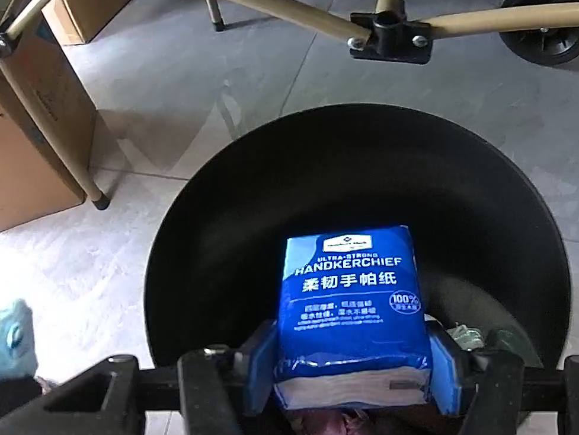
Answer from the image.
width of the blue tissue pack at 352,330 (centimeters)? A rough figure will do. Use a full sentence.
The span of the blue tissue pack at 352,330 from edge to edge is 5 centimeters.
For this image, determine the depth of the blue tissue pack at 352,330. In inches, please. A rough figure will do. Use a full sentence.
Along the camera's viewing axis, the blue tissue pack at 352,330 is 5 inches out.
